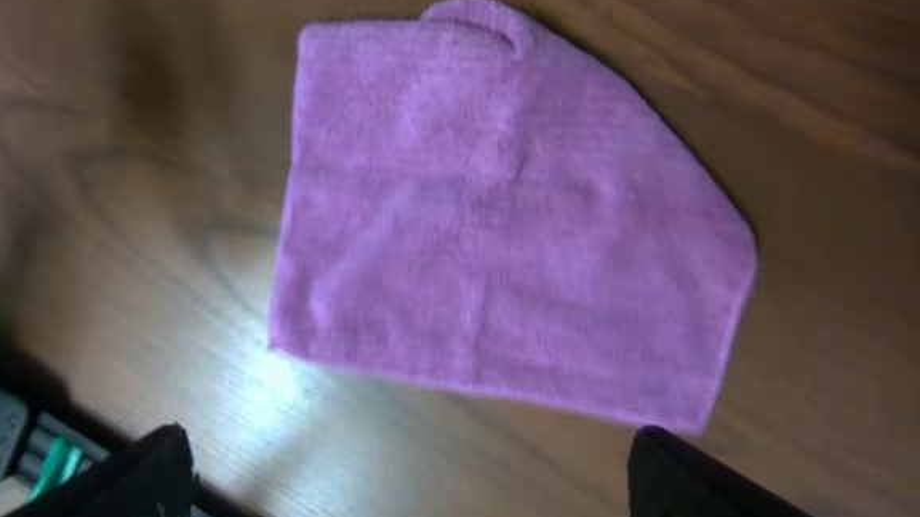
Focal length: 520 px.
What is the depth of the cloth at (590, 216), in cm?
31.6
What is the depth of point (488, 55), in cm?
29.5
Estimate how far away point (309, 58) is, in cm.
33.0
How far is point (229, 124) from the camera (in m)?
0.359
